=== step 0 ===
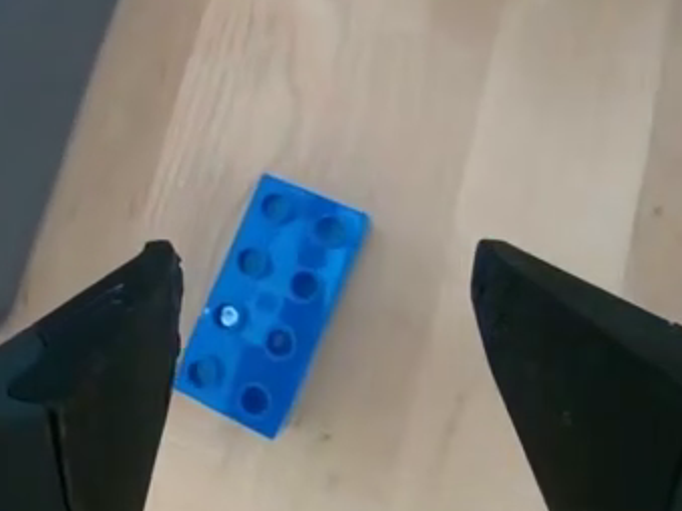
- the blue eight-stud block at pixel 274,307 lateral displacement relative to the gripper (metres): 0.009 left
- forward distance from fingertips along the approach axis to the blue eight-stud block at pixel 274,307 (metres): 0.051
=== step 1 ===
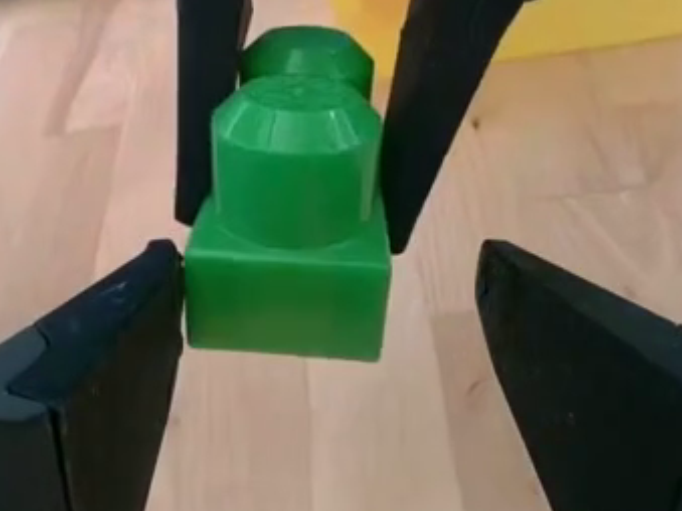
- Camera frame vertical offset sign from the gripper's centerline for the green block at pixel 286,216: up
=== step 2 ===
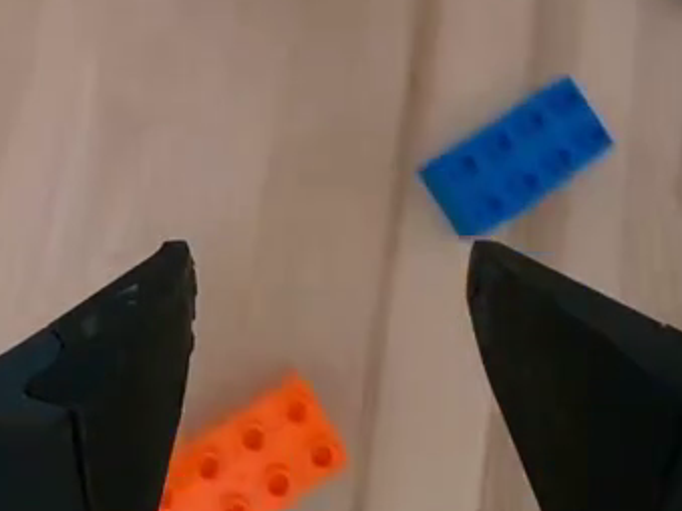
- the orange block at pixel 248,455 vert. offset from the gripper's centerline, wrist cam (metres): 0.097 down
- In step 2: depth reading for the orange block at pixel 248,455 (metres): 0.202
